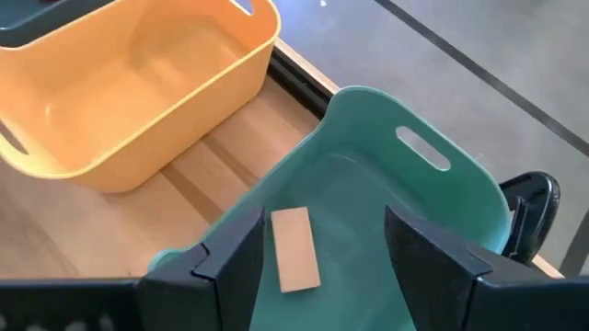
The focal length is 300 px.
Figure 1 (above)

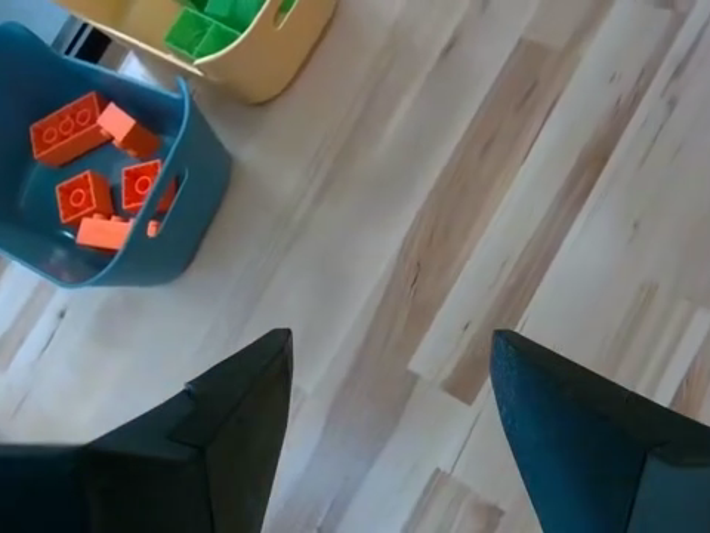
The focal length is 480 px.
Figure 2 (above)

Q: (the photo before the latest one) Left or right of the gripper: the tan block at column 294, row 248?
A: left
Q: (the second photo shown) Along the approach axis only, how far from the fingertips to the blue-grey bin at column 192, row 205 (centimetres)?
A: around 22.0 centimetres
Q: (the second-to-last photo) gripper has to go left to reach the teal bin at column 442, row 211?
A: nope
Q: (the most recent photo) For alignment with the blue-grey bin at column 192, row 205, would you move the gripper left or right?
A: left
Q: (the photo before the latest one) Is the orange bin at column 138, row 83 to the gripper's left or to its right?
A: left
